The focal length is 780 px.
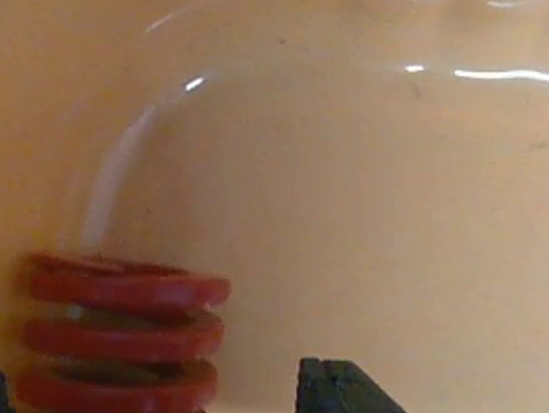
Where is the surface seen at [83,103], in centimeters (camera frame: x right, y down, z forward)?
(-2.9, -1.6, 11.5)

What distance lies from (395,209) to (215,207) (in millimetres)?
29

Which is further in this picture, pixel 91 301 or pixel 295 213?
pixel 295 213

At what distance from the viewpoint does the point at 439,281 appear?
13.1cm

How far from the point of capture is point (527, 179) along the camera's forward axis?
13.1cm

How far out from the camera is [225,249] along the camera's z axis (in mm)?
130

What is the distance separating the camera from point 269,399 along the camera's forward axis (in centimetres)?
12.9

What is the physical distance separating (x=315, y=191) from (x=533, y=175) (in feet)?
0.11

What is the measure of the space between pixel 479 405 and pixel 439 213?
0.100 feet

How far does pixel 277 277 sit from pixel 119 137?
35mm

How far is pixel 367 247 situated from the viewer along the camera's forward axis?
0.13 m

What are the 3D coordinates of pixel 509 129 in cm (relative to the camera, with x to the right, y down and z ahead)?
(3.7, -1.3, 13.2)

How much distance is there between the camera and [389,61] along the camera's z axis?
132mm

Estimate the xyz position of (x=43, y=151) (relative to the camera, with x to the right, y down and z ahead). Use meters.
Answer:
(-0.033, -0.008, 0.108)

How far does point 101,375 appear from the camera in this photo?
0.318ft

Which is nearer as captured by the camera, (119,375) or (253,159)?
(119,375)

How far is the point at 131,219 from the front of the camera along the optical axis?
0.425 feet

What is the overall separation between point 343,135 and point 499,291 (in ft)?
0.11

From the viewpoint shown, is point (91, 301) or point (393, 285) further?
point (393, 285)

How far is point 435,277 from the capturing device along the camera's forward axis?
0.428 feet
